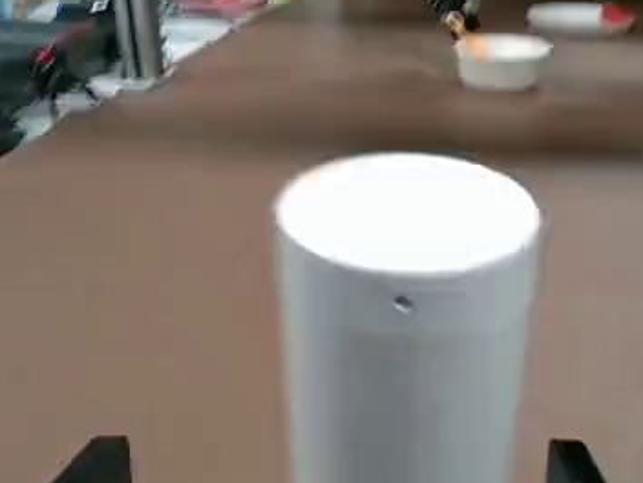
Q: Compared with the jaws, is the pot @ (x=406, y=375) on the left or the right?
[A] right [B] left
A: [A] right
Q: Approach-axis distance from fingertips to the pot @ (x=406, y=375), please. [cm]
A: 0.9 cm
